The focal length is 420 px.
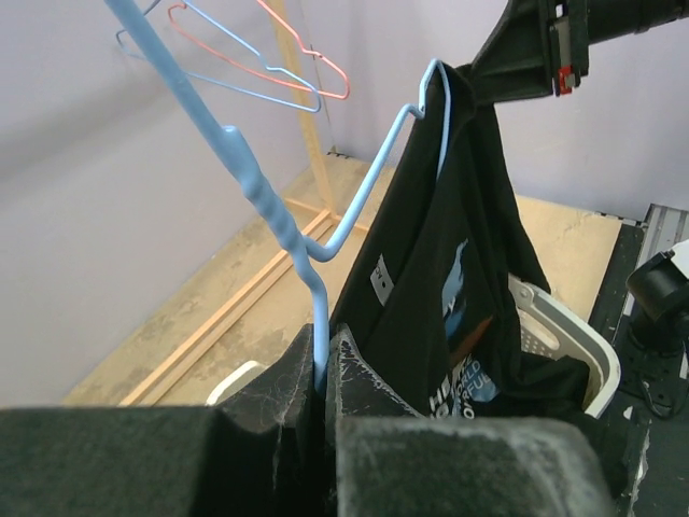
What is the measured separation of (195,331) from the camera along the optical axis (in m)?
0.77

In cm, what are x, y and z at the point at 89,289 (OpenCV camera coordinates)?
(-44.5, 4.6, 71.0)

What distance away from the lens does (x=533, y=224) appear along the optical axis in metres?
0.80

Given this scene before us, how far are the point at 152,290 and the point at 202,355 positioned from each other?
18.9 centimetres

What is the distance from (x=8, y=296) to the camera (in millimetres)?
615

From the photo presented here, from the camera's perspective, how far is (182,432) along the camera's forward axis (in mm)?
33

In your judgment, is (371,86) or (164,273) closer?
(164,273)

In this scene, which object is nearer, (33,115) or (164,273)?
(33,115)

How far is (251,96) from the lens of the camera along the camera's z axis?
868 mm

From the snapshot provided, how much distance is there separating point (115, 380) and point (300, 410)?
77.7 centimetres

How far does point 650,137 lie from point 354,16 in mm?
591

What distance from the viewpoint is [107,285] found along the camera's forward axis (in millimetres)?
733

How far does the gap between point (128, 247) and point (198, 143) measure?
0.23 m

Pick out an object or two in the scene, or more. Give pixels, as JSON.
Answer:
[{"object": "blue hanger", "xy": [235, 142]}]

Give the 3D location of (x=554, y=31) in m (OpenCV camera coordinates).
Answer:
(0.138, -0.155, 0.278)

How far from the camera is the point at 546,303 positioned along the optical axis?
1.476 ft

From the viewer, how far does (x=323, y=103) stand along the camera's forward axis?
1048 millimetres
